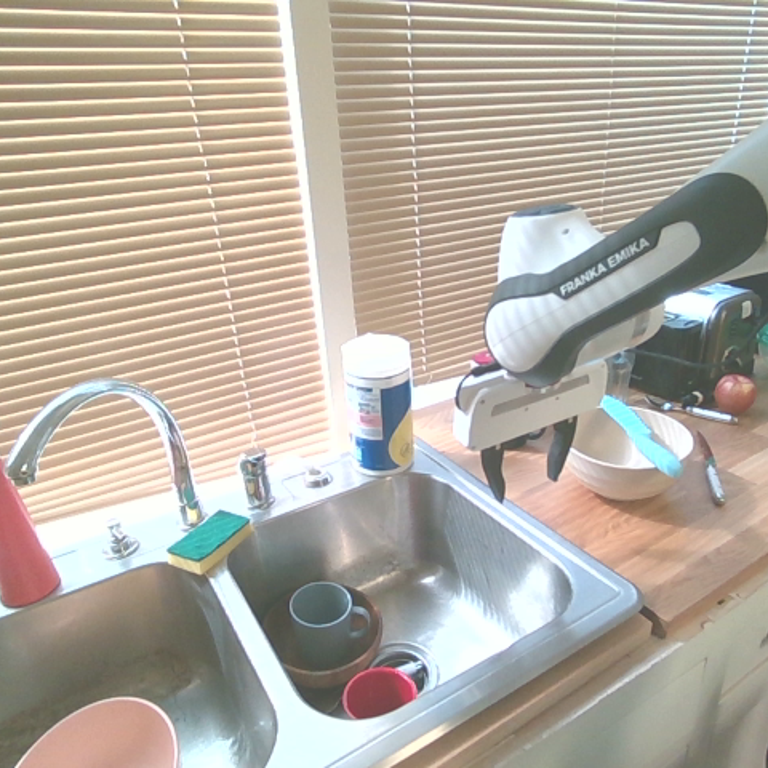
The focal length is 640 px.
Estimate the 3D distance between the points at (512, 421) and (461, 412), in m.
0.065
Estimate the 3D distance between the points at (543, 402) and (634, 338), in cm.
17.0
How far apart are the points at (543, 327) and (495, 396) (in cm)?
18.1
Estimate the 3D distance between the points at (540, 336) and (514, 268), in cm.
13.9
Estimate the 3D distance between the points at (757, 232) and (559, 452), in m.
0.432
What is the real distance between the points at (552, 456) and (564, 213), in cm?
32.0
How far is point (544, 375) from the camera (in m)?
0.543
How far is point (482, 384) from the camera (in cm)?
69.6
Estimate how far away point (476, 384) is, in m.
0.692
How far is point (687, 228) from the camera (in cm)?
41.9
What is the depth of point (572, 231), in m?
0.609
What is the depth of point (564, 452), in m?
0.796
